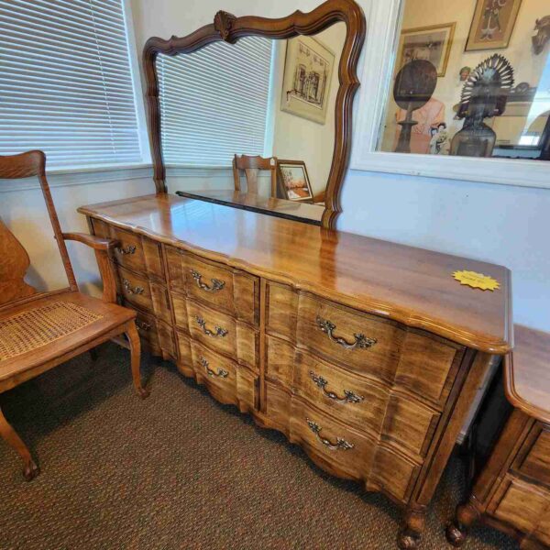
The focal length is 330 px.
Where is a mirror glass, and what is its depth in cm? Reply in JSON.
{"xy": [253, 121], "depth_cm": 132.7}
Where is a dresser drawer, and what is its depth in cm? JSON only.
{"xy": [366, 344], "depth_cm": 81.6}
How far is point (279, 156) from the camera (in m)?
1.272
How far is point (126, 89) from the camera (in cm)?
148.6
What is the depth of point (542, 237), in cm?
92.5
